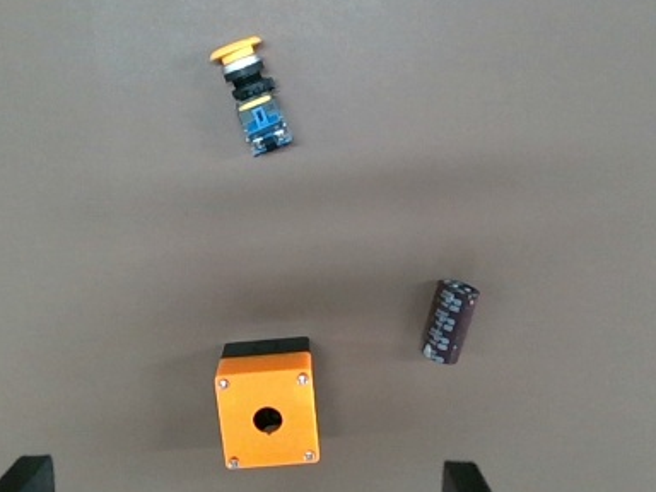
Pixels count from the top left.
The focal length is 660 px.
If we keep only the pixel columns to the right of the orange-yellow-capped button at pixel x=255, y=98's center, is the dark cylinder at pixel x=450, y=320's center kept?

yes

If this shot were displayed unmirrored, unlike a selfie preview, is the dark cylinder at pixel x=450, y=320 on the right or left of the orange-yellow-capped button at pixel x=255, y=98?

right

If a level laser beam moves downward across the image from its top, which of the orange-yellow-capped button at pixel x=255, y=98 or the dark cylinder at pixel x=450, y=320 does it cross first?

the orange-yellow-capped button

